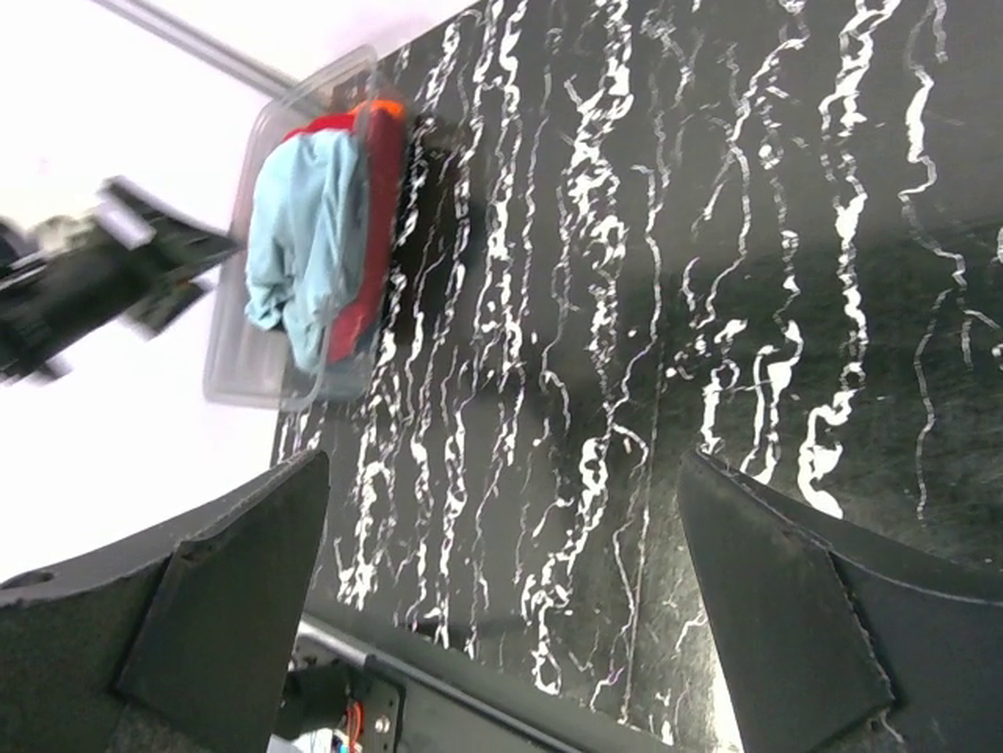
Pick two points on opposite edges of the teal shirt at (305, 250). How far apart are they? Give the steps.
Actual size ≈ 28.2 cm
Edges: (294, 363), (317, 132)
Apparent size = sqrt((317 - 294)^2 + (363 - 132)^2) = 232 px
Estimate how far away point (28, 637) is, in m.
0.06
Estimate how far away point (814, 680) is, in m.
0.09
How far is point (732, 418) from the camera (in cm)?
42.1
